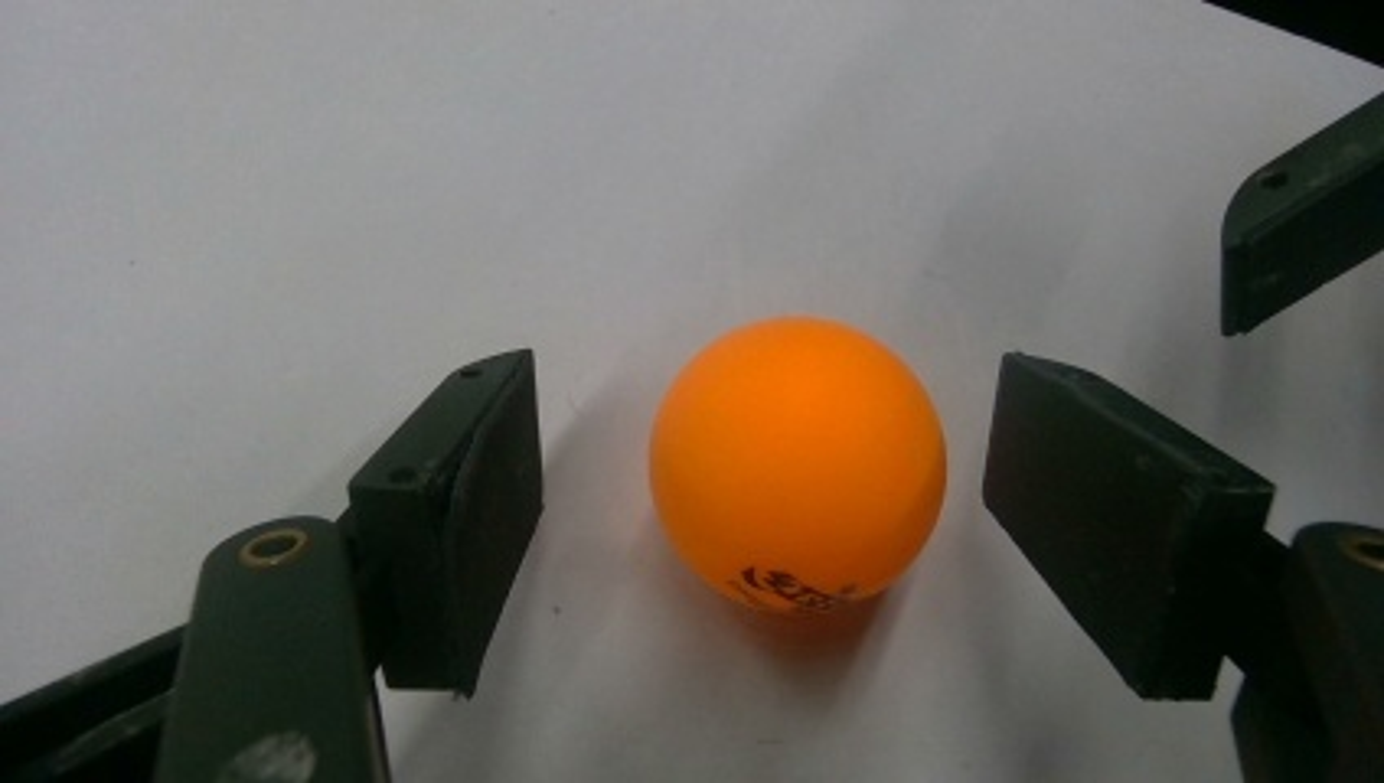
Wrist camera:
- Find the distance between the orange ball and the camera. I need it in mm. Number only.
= 81
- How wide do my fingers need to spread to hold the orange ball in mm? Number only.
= 37
